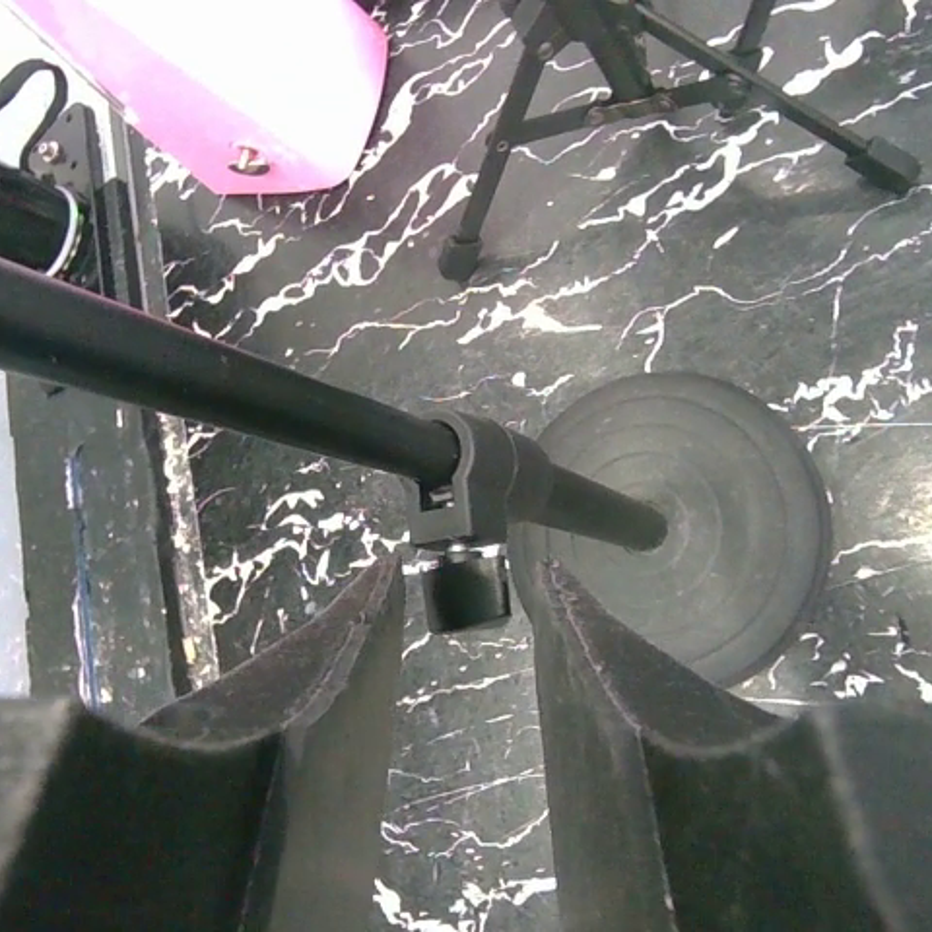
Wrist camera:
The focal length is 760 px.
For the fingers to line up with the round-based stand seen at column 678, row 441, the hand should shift 8 cm to the right.
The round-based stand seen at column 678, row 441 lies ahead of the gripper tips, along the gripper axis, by 11 cm.
